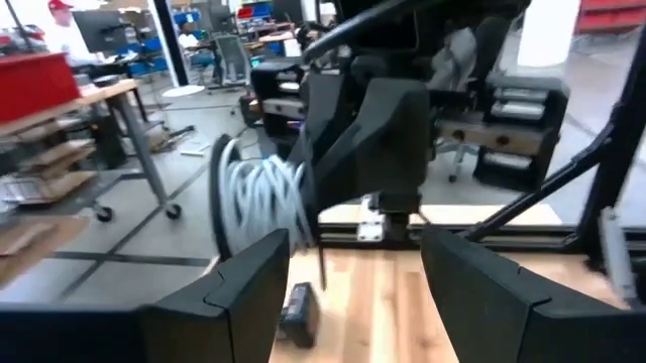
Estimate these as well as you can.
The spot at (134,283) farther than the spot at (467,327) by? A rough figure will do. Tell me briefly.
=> Close to 1.9 m.
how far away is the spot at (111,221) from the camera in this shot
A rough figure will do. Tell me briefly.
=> Its depth is about 2.6 m.
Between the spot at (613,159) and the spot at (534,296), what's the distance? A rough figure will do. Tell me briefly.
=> It comes to 0.7 m.
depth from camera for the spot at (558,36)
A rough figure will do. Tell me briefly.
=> Roughly 4.5 m.
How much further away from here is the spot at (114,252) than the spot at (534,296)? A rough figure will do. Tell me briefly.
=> That's about 2.2 m.
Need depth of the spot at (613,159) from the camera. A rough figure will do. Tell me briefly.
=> The spot at (613,159) sits about 0.6 m away.
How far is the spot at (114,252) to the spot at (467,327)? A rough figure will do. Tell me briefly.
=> Roughly 2.6 m in a straight line.
